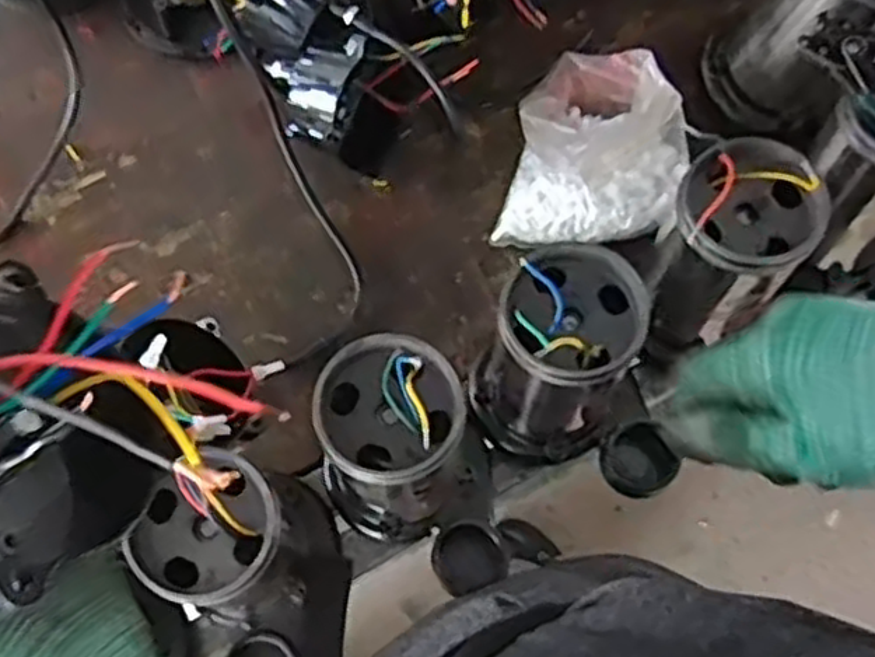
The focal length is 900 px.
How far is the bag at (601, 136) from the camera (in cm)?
70.5
